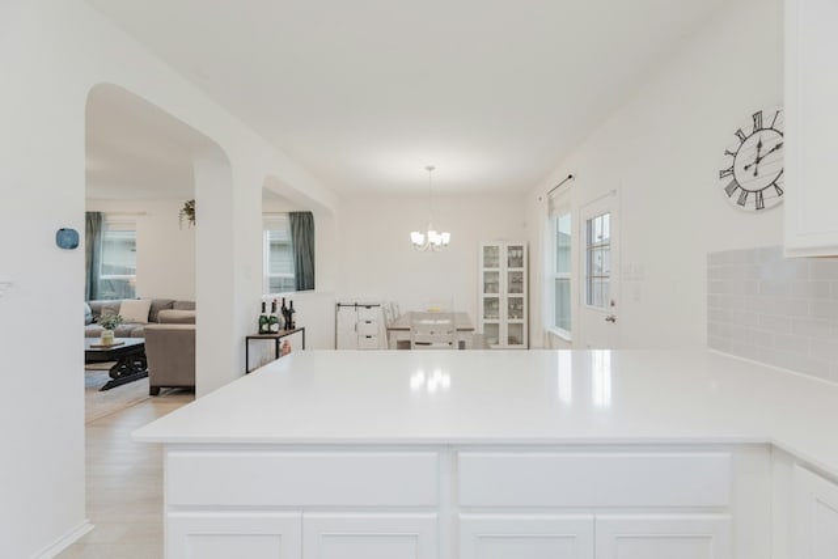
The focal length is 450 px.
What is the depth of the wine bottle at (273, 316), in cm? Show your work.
Edges: (273, 299), (273, 333)
Actual size: about 29.6 cm
Size in pixels = 333 - 299 = 34 px
Distance = focal length * actual size / size in pixels = 450 * 29.6 / 34 = 391.8 cm
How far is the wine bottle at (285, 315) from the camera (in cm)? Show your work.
Edges: (284, 297), (288, 330)
Actual size: about 30.7 cm
Size in pixels = sqrt((288 - 284)^2 + (330 - 297)^2) = 33 px
Distance = focal length * actual size / size in pixels = 450 * 30.7 / 33 = 418.6 cm
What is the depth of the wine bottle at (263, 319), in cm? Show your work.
Edges: (264, 301), (262, 333)
Actual size: about 28.0 cm
Size in pixels = sqrt((264 - 262)^2 + (333 - 301)^2) = 32 px
Distance = focal length * actual size / size in pixels = 450 * 28.0 / 32 = 393.8 cm
